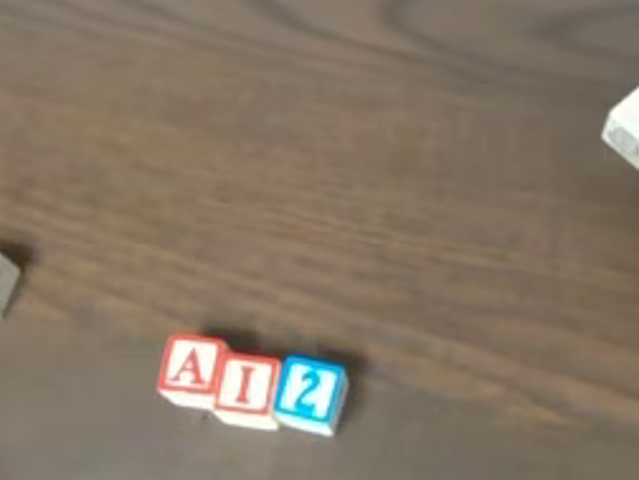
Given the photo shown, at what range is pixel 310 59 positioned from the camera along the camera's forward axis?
531 millimetres

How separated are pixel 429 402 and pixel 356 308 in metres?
0.065

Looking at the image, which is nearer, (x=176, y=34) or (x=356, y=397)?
(x=356, y=397)

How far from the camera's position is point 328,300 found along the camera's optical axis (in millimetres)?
462

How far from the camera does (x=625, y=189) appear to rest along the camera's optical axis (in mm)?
465

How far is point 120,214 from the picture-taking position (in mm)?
502

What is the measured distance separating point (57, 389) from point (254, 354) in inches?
4.39

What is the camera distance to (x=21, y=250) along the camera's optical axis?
0.501m

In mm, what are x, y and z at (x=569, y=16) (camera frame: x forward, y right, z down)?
(519, 161, -144)

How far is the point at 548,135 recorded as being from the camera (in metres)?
0.485

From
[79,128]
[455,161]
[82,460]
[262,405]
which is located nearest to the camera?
[262,405]

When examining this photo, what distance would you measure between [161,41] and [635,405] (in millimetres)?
370

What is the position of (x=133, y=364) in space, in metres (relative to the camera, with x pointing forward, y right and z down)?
(0.462, -0.103, 0.068)

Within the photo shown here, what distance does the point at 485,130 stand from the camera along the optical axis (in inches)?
19.39

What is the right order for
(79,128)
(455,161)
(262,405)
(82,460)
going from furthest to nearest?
(79,128) → (455,161) → (82,460) → (262,405)

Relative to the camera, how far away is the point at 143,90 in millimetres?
538

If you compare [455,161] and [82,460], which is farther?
[455,161]

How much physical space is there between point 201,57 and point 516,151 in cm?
21.4

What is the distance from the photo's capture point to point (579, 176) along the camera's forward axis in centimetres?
47.3

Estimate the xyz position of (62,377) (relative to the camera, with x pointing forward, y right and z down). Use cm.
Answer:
(46.4, -14.2, 7.5)

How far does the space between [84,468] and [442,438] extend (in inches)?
7.41

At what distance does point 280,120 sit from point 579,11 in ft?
0.674
